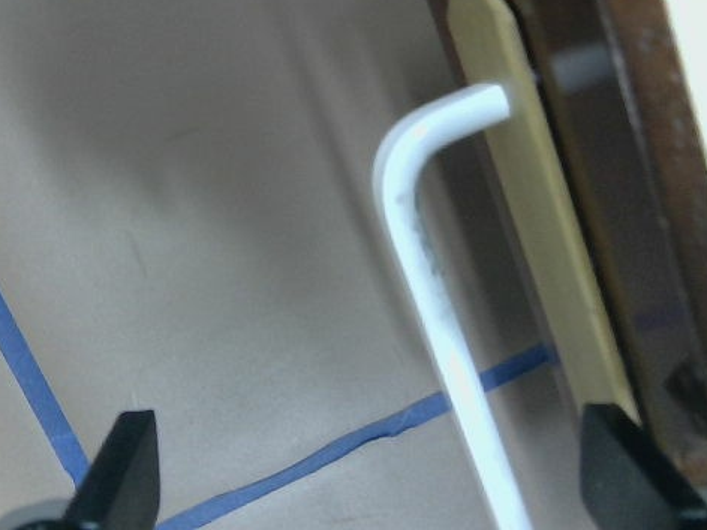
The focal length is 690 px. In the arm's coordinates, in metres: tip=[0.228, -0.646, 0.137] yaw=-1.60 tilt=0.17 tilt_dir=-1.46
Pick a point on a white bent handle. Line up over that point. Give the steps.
White bent handle: pixel (426, 247)
Going straight down, the gripper lands at: (289, 281)
Error right in the picture ≈ 0.010 m
Error up in the picture ≈ 0.044 m
Picture right, in the arm's axes = (cos(yaw), sin(yaw)) = (cos(-1.60), sin(-1.60)) = (-0.029, -1.000)
Picture up, in the arm's axes = (-sin(yaw), cos(yaw)) = (1.000, -0.029)
Move = error right · picture right + error up · picture up = 0.010 · (-0.029, -1.000) + 0.044 · (1.000, -0.029) = (0.044, -0.011) m
Goal = tip + move = (0.228, -0.646) + (0.044, -0.011) = (0.272, -0.657) m
Length of the move = √(0.044² + (-0.011)²) = 0.045 m
Lined up before moving (within 0.02 m)? 0.045 ≥ 0.02, so no
